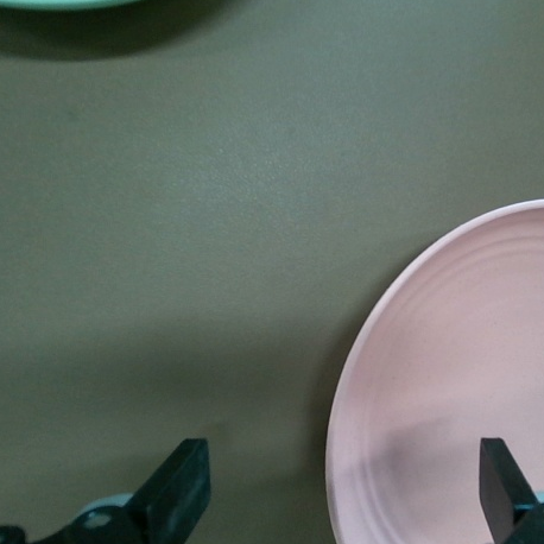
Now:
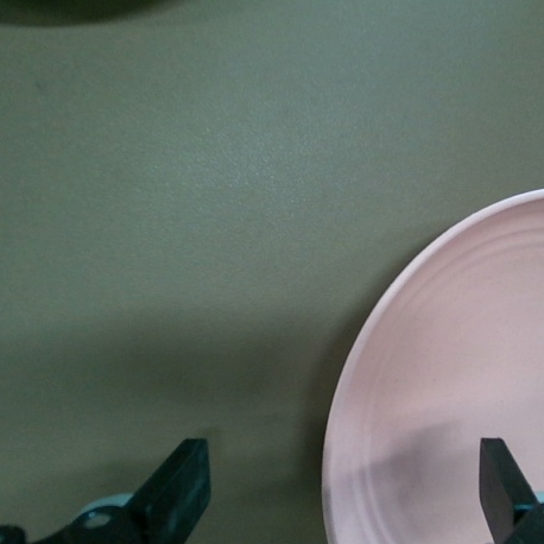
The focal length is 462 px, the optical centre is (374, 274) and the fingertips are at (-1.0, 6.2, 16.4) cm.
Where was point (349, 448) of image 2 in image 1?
[349, 443]
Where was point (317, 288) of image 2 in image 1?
[320, 292]
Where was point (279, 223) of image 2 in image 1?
[285, 234]
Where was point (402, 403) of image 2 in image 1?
[398, 399]
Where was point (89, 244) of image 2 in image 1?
[115, 254]
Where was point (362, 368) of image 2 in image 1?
[361, 367]
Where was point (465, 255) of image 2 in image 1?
[455, 262]
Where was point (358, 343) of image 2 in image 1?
[357, 343]
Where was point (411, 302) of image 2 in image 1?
[406, 305]
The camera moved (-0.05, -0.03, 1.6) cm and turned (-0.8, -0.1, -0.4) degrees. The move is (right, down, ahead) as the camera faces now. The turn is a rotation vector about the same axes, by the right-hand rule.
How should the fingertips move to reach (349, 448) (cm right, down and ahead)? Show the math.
Same point in image 1: (349, 443)
Lens distortion: small, but the parallax is too slight for a reliable depth
Depth by eye ≈ 15.9 cm
Right of the camera = (x - centre x) · depth / focal length = (349 - 374) · 15.9 / 462 = -0.9 cm
Down from the camera = (y - centre y) · depth / focal length = (448 - 274) · 15.9 / 462 = 6.0 cm
Offset = (right, down, depth) - fingertips = (-0.9, 6.0, 15.9) - (-1.0, 6.2, 16.4) = (0.1, -0.2, -0.5) cm
Is that point where the fingertips would close? yes
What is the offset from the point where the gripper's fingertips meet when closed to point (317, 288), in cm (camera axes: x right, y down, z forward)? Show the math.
Same point in image 1: (320, 292)
Lens distortion: small
Without the rotation = (320, 292) rotated by (0.8, 0.1, 0.4) degrees = (321, 285)
Shift in x = 321 - 317 = 4 px, too small to triangulate
Depth by eye ≈ 17.1 cm
Right of the camera = (x - centre x) · depth / focal length = (317 - 374) · 17.1 / 462 = -2.1 cm
Down from the camera = (y - centre y) · depth / focal length = (288 - 274) · 17.1 / 462 = 0.5 cm
Offset = (right, down, depth) - fingertips = (-2.1, 0.5, 17.1) - (-1.0, 6.2, 16.4) = (-1.1, -5.7, 0.7) cm
Is that point where the fingertips would close? no
